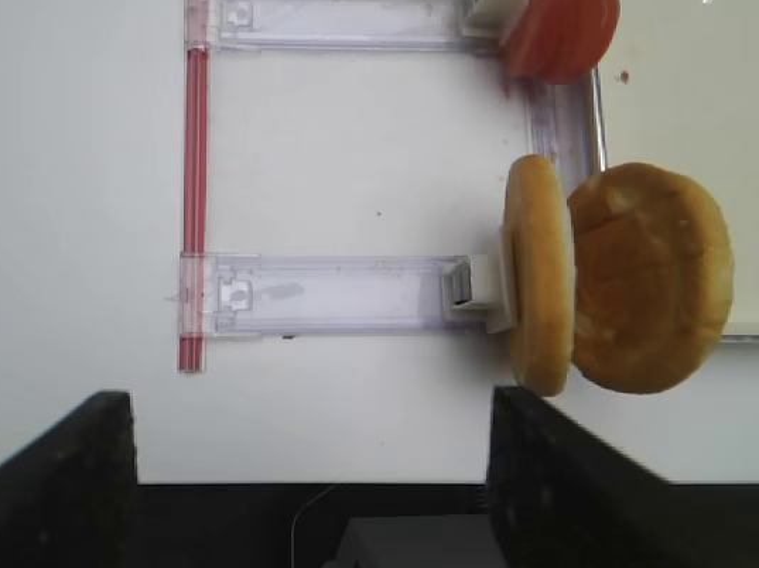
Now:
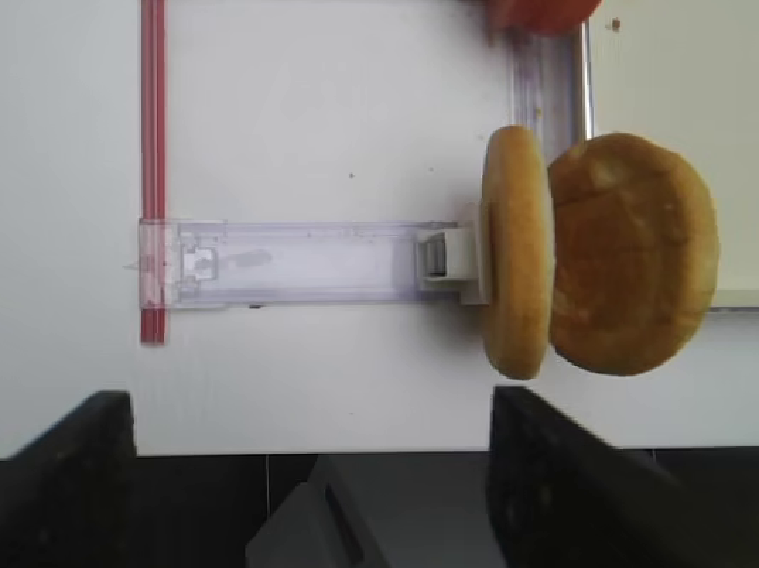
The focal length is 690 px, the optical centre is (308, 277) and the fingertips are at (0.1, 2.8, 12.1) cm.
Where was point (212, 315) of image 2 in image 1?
[247, 345]
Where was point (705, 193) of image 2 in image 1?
[716, 208]
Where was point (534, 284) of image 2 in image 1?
[556, 292]
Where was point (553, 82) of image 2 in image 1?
[567, 128]
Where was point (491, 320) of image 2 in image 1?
[516, 340]
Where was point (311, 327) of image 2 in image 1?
[342, 357]
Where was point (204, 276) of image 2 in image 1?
[240, 306]
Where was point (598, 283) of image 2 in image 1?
[620, 302]
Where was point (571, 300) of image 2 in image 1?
[594, 321]
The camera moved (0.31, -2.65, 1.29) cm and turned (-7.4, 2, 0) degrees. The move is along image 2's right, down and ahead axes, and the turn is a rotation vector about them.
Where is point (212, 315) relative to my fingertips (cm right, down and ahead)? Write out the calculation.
In image 1: (247, 345)
Lens distortion: small
Without the rotation = (247, 345) rotated by (7.4, -2, 0) degrees = (223, 256)
Shift in y = 256 - 315 = -59 px
Pixels from centre = 256 - 277 = -21 px
Depth = (focal length * move down - pixels from centre * move ahead) / shift = (690 * (-2.65) - (-21) * 1.29) / (-59) = (-1828.5 - (-27.09)) / (-59) = -1801.41 / (-59) = 30.5 cm
Right of the camera = (x - centre x) * depth / focal length = (212 - 308) * 30.5 / 690 = -4.2 cm
Down from the camera = (y - centre y) * depth / focal length = (315 - 277) * 30.5 / 690 = 1.7 cm
From the fingertips = (right, down, depth) - fingertips = (-4.2, 1.7, 30.5) - (0.1, 2.8, 12.1) = (-4.3, -1.1, 18.4) cm
Would the fingertips close on that exact spot? no
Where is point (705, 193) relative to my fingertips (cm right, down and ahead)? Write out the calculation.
In image 1: (716, 208)
Lens distortion: small
Without the rotation = (716, 208) rotated by (7.4, -2, 0) degrees = (692, 119)
Shift in y = 119 - 193 = -74 px
Pixels from centre = 119 - 277 = -158 px
Depth = (focal length * move down - pixels from centre * move ahead) / shift = (690 * (-2.65) - (-158) * 1.29) / (-74) = (-1828.5 - (-203.82)) / (-74) = -1624.68 / (-74) = 22.0 cm
Right of the camera ~ 12.5 cm
Down from the camera ~ -2.7 cm
From the fingertips = (right, down, depth) - fingertips = (12.5, -2.7, 22.0) - (0.1, 2.8, 12.1) = (12.4, -5.5, 9.9) cm
Would the fingertips close on that exact spot? no
